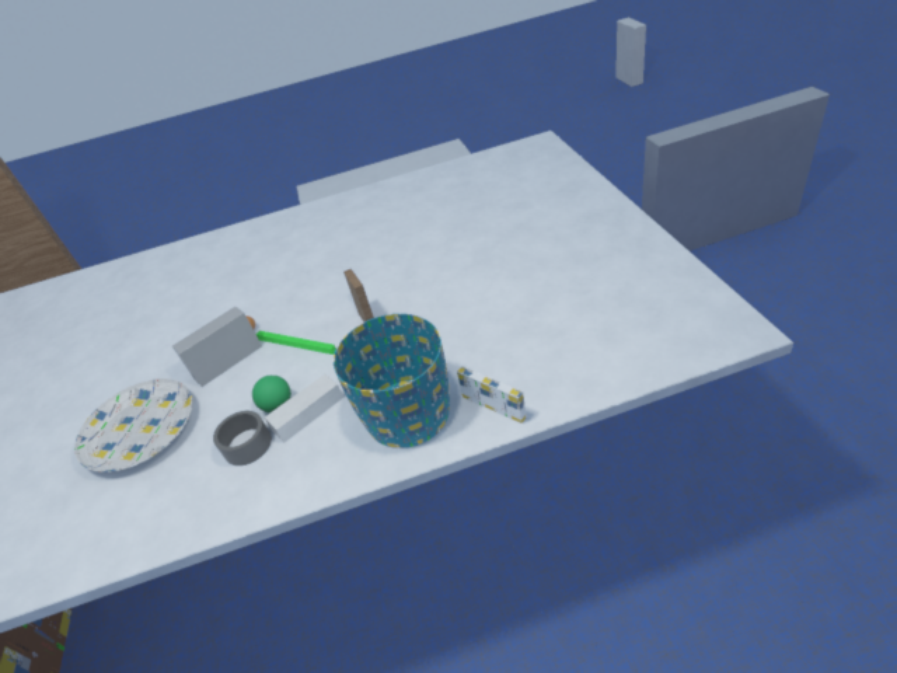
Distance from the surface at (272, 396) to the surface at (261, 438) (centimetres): 8.4
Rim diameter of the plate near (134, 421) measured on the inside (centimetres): 22.9
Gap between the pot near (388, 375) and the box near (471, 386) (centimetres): 1.8
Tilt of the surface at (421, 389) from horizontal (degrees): 89
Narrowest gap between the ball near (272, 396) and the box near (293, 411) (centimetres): 1.0
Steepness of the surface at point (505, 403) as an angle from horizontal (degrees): 90
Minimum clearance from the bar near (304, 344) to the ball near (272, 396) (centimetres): 11.9
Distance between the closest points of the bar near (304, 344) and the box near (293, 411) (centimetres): 9.5
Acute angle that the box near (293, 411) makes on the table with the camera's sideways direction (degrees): 44
